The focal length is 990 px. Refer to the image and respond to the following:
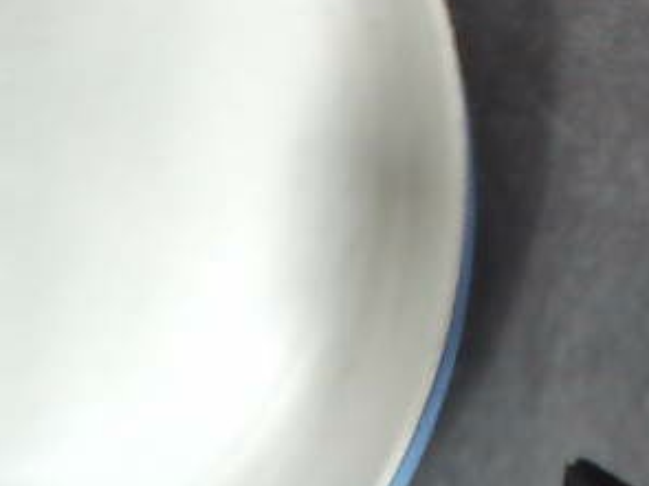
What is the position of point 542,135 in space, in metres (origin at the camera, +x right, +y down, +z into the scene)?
(0.040, -0.020, 0.187)

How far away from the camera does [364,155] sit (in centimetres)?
19.1

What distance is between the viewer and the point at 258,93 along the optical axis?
0.197 meters

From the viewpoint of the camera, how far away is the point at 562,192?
7.30 inches

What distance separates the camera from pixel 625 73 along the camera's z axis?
18.4cm

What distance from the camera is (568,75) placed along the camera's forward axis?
0.612 ft

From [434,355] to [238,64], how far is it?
0.233ft

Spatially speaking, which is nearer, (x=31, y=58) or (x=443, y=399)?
(x=443, y=399)

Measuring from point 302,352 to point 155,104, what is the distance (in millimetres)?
59

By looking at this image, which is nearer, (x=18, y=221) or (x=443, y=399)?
(x=443, y=399)

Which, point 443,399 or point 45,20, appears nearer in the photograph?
point 443,399

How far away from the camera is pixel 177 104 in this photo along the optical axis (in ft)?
0.658

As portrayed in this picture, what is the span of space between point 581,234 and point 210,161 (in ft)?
0.238

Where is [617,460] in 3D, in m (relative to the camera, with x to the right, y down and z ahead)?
(0.052, 0.039, 0.180)

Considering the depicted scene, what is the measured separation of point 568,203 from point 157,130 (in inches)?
3.22

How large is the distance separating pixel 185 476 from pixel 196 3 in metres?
0.095

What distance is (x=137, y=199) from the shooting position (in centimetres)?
20.2

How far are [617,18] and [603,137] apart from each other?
0.022m

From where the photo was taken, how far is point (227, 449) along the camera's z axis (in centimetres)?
19.4

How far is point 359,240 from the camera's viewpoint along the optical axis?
18.9 centimetres

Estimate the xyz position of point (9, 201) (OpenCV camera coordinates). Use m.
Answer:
(-0.067, -0.009, 0.208)
